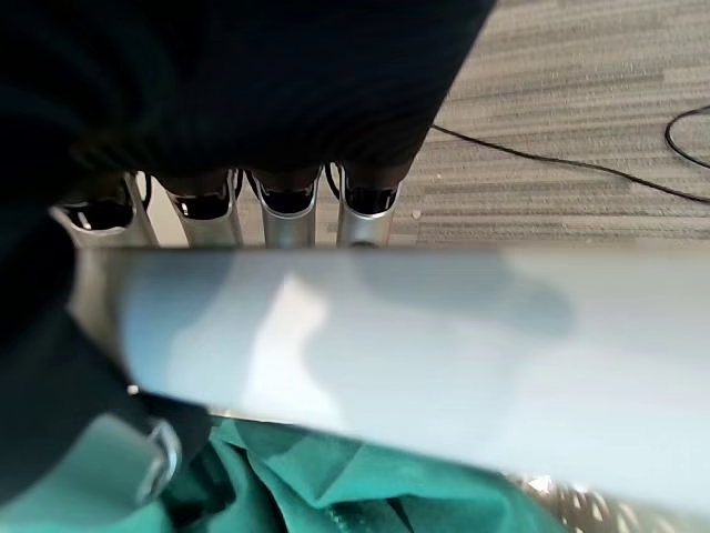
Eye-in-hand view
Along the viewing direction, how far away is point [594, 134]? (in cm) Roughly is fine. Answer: It's roughly 57 cm from the lens.
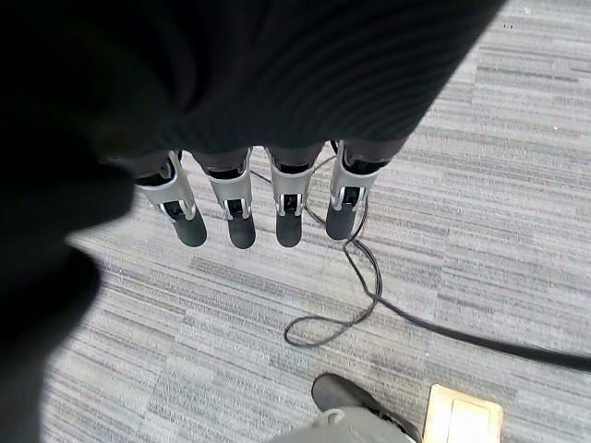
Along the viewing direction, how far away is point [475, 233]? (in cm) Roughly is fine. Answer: It's roughly 57 cm from the lens.
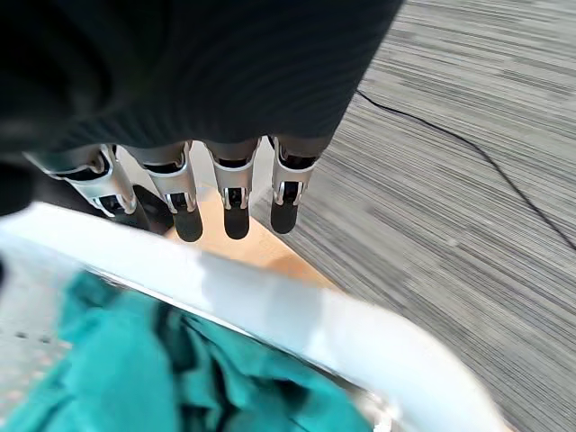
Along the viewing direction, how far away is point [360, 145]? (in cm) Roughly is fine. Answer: It's roughly 79 cm from the lens.
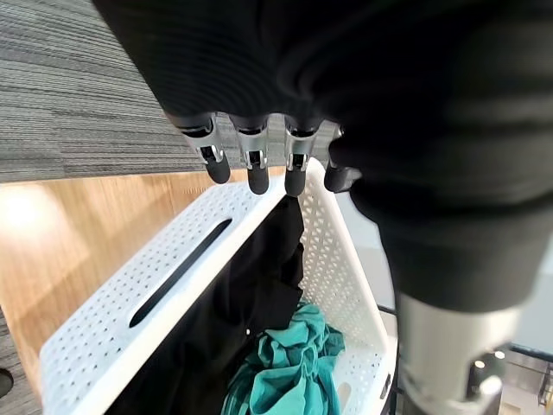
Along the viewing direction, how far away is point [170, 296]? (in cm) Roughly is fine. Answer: It's roughly 17 cm from the lens.
